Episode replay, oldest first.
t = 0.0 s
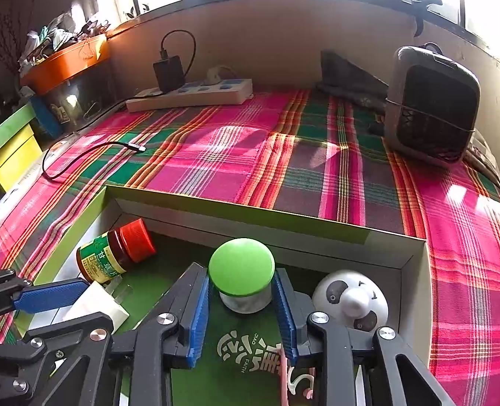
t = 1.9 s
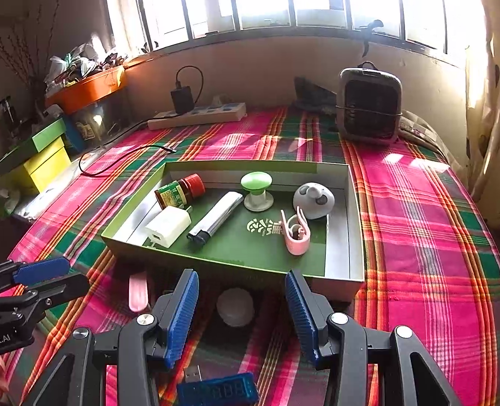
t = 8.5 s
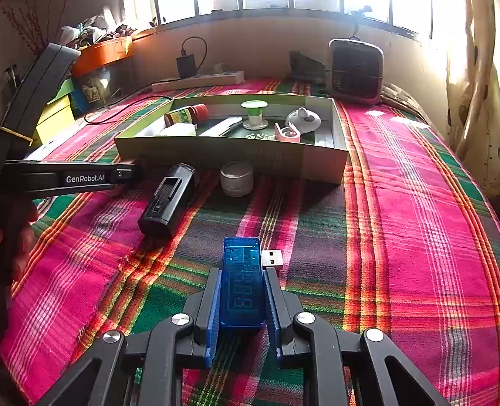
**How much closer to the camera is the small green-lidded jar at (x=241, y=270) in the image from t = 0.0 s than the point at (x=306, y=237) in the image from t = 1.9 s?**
3.3 inches

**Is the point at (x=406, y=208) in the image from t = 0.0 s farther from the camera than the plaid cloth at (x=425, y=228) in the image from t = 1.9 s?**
Nope

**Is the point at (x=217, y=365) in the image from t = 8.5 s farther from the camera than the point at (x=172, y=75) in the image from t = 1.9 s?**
Nope

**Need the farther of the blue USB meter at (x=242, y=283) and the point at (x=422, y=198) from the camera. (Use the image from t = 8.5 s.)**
The point at (x=422, y=198)

